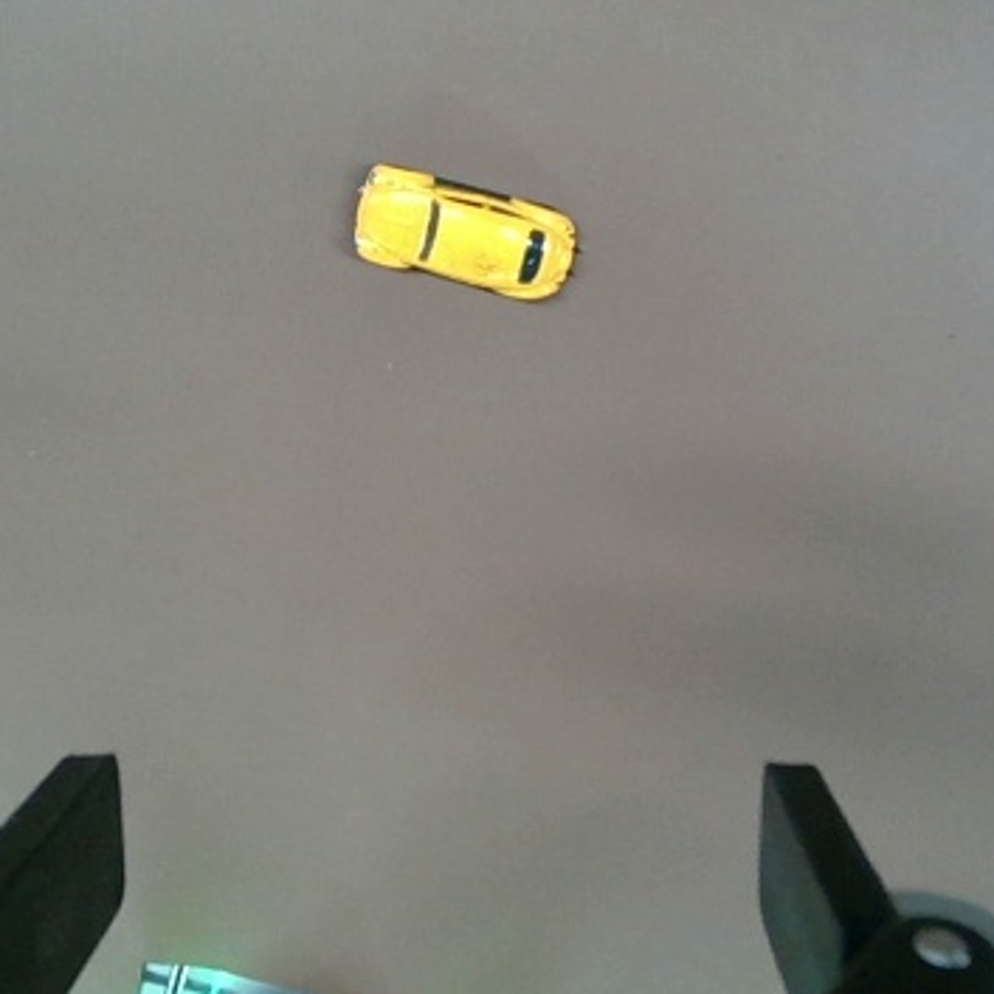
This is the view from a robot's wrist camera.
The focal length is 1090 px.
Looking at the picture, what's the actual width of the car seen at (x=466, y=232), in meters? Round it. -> 0.04 meters.
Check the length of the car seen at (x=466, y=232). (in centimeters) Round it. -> 11 centimeters.
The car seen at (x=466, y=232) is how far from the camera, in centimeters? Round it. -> 51 centimeters.
